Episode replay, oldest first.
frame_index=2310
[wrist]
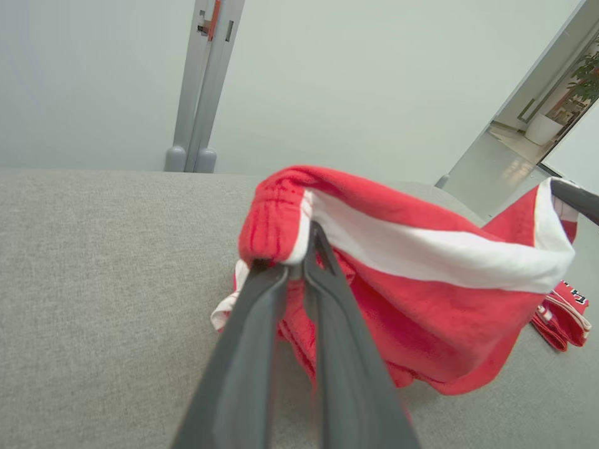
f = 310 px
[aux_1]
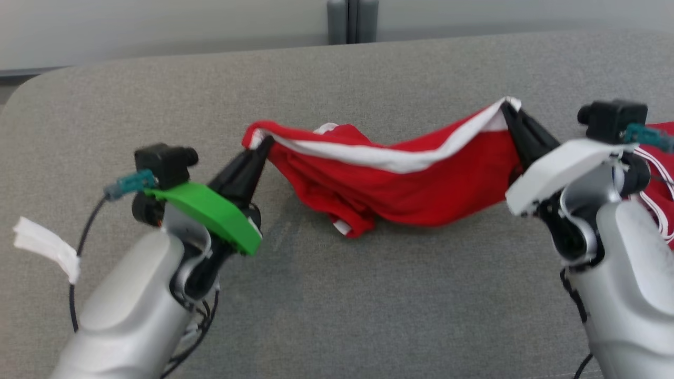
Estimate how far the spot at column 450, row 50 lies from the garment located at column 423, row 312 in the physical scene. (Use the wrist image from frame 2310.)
About 88.0 cm
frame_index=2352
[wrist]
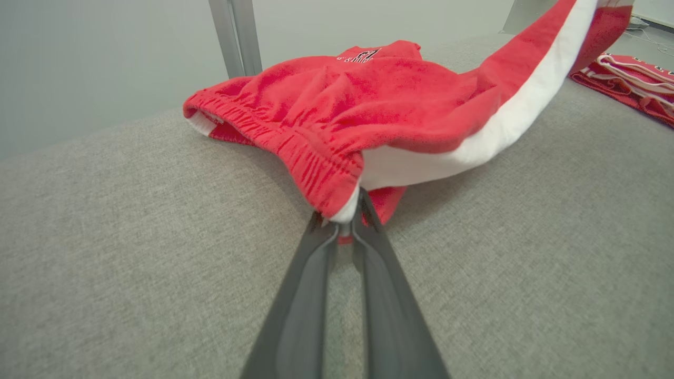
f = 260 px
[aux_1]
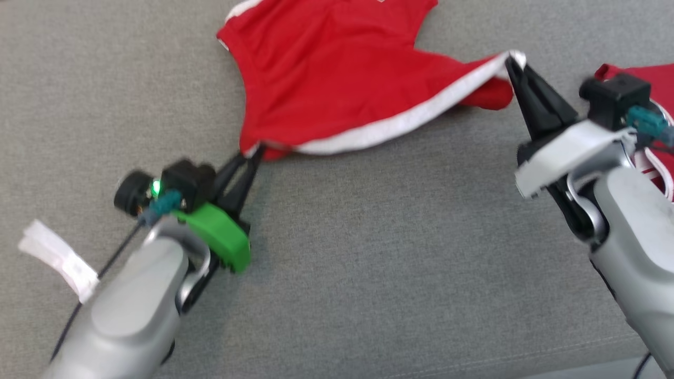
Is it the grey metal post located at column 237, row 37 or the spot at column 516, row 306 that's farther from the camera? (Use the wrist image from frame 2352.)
The grey metal post located at column 237, row 37
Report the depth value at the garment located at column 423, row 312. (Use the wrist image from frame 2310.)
About 13.3 cm
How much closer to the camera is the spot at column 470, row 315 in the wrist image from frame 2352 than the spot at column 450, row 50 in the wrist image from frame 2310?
66.1 cm
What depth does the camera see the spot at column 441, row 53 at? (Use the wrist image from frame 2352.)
About 38.9 cm
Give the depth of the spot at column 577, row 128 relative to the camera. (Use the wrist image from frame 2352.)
About 24.1 cm
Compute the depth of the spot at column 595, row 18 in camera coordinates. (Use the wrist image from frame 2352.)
About 18.0 cm
